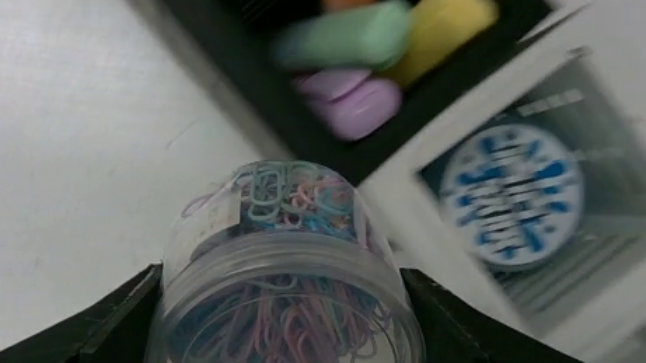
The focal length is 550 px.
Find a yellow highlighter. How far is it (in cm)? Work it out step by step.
Location: (457, 9)
Opposite edges: (415, 6), (450, 53)
Size in pixels = √((450 − 415)² + (53 − 6)²) = 59 px
True size ≈ 2.2 cm
Distance = focal length × true size / size in pixels = 550 × 2.2 / 59 = 20.5 cm
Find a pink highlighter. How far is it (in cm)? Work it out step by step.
Location: (351, 100)
Opposite edges: (320, 116), (370, 76)
Size in pixels = √((370 − 320)² + (116 − 76)²) = 64 px
True size ≈ 2.1 cm
Distance = focal length × true size / size in pixels = 550 × 2.1 / 64 = 18.0 cm
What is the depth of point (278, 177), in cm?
14.2
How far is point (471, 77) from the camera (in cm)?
18.7
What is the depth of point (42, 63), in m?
0.303
